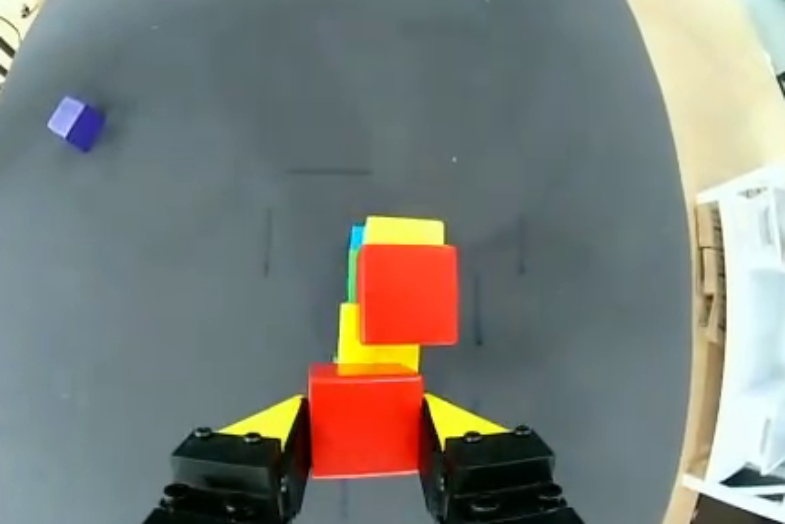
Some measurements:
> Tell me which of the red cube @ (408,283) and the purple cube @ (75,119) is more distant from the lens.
The purple cube.
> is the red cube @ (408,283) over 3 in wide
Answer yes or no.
No.
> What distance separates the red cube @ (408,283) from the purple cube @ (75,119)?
0.262 m.
